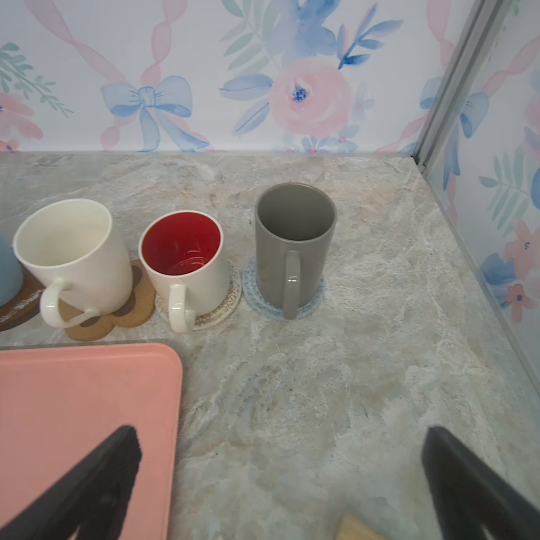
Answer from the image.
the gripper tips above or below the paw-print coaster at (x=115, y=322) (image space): below
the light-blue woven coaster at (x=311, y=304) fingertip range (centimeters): 28.9
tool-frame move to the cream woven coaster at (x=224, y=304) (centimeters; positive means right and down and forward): [-7.6, 11.3, 25.2]
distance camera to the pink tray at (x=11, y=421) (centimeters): 28.5
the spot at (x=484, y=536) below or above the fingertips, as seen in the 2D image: below
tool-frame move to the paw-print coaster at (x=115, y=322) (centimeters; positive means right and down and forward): [-19.7, 11.9, 22.5]
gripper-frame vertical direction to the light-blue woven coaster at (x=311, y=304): down
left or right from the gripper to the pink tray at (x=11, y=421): left
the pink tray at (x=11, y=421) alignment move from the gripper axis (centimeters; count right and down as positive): [-25.8, 15.8]
